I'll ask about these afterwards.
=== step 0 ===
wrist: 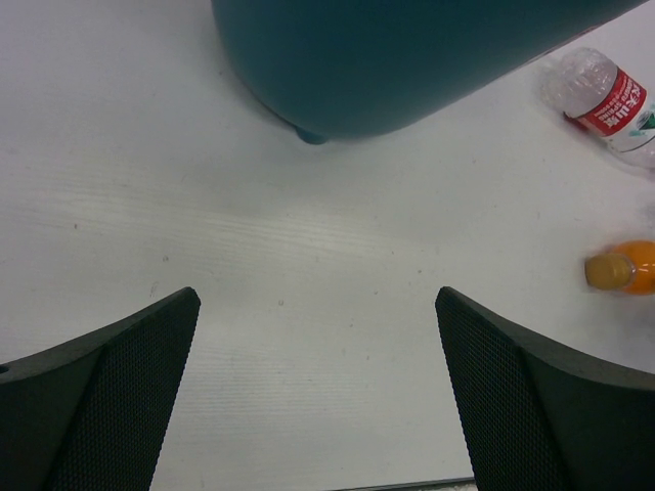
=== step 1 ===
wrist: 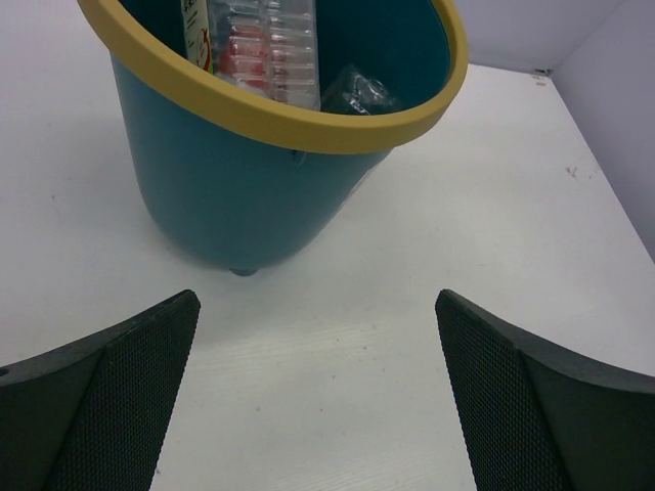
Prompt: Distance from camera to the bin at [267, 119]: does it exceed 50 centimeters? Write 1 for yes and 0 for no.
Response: 0

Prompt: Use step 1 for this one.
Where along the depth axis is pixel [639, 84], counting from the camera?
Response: The depth is 76.7 centimeters.

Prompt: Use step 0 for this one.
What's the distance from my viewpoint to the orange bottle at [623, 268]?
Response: I'd say 42.7 centimeters.

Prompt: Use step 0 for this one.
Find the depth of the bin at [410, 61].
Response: Close to 19.1 centimeters.

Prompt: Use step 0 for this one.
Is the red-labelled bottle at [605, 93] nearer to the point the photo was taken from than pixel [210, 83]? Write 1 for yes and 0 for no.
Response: 0

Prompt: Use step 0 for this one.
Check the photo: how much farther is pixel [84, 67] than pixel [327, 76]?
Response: Depth difference is 5.9 centimeters.

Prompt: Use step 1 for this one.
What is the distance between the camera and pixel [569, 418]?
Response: Close to 6.4 centimeters.

